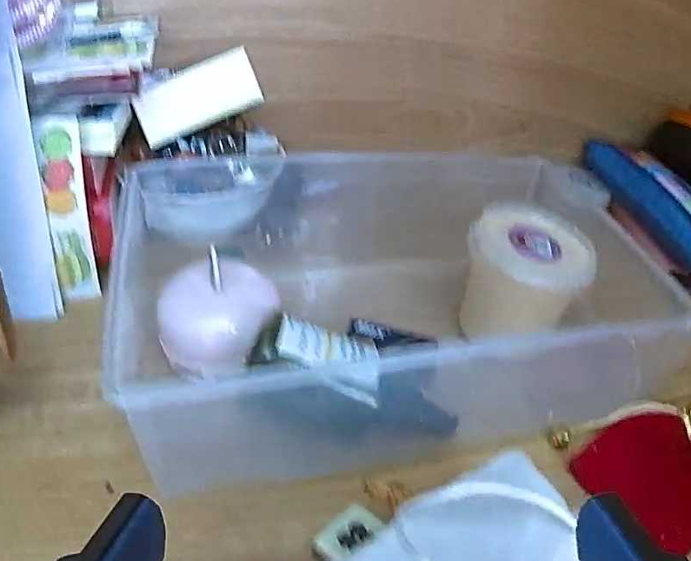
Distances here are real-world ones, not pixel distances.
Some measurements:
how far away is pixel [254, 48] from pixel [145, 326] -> 215 mm
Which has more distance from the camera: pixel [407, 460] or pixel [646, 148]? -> pixel [646, 148]
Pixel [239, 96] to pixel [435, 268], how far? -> 165 mm
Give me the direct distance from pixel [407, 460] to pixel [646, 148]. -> 415 mm
